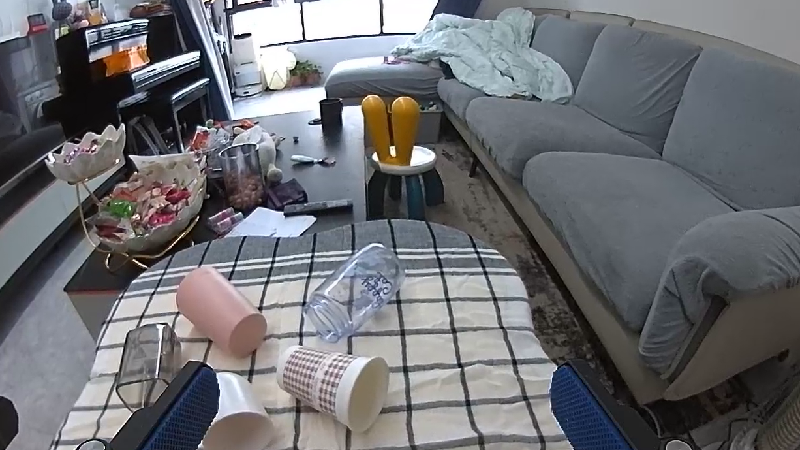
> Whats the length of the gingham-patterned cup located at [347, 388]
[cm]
10.4 cm.
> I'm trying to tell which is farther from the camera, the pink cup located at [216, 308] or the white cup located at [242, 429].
The pink cup.
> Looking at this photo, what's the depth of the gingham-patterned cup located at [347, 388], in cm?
32.0 cm.
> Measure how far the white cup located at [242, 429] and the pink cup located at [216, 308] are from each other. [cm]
15.5 cm.
